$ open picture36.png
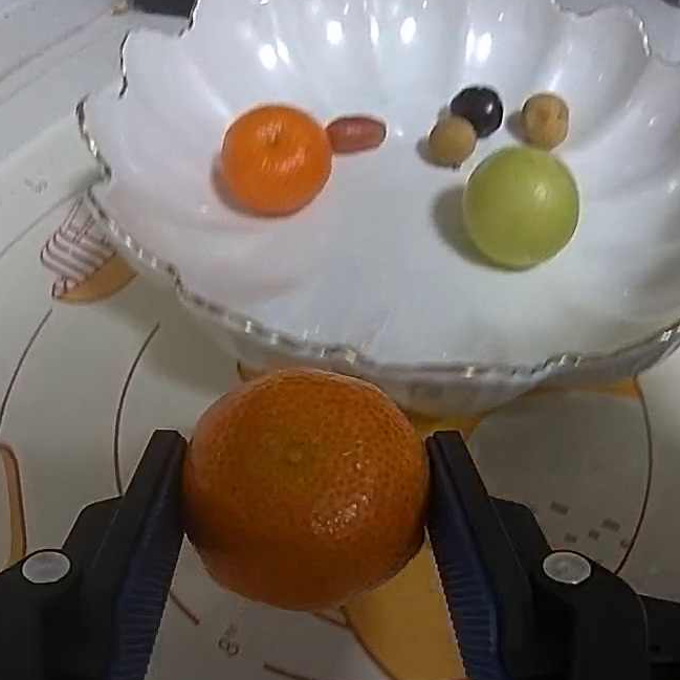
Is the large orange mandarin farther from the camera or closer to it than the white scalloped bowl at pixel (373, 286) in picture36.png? Closer
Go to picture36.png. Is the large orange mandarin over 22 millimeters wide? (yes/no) Yes
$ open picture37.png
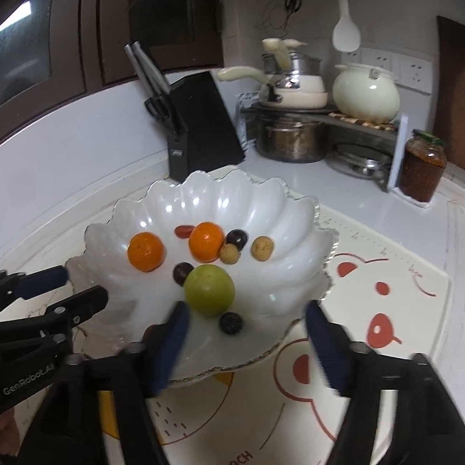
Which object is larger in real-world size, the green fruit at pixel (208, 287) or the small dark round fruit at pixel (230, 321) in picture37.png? The green fruit
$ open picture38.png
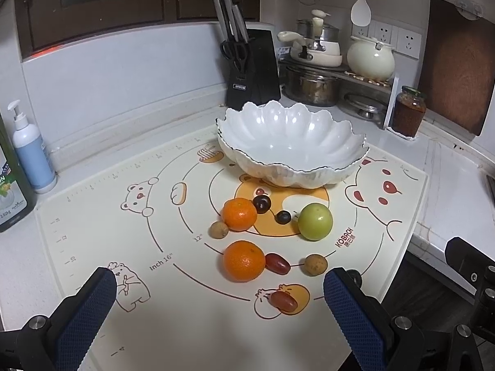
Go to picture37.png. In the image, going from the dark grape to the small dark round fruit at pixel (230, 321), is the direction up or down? Down
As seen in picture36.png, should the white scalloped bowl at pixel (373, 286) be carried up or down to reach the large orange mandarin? Down
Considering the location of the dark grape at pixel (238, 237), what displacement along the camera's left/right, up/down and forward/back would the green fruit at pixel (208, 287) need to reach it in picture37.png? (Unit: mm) Right by 23 millimeters, up by 46 millimeters and forward by 76 millimeters
